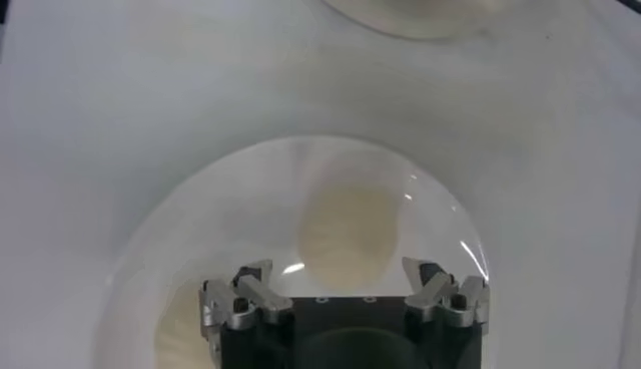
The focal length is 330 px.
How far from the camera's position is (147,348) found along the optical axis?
0.240 meters

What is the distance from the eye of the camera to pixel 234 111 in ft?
0.847

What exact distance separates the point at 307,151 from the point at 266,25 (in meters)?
0.108

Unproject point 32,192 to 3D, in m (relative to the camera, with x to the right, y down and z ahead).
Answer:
(-0.203, 0.003, 0.229)

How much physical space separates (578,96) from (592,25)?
75 millimetres

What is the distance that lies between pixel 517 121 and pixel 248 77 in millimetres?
253

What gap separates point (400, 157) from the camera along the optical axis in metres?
0.263

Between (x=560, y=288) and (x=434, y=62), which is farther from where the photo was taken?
(x=560, y=288)

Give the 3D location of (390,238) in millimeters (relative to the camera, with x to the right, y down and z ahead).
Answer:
(55, 42, 280)

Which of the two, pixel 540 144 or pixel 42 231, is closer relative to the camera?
pixel 42 231

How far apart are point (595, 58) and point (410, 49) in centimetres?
20.8

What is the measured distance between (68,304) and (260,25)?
25.0cm

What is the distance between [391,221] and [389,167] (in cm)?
4.6

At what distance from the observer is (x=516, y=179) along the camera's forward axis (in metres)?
0.318

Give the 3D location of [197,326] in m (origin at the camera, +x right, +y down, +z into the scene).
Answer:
(-0.095, 0.103, 0.248)

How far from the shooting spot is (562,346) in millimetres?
333

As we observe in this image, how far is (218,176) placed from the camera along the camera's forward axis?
241 millimetres

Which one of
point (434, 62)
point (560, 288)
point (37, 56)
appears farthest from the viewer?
point (560, 288)

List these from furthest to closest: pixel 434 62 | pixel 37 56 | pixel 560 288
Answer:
pixel 560 288 → pixel 434 62 → pixel 37 56

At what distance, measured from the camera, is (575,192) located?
1.095ft

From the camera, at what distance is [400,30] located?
0.928ft

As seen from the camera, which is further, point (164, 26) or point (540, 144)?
point (540, 144)

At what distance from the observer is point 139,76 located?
24.3cm
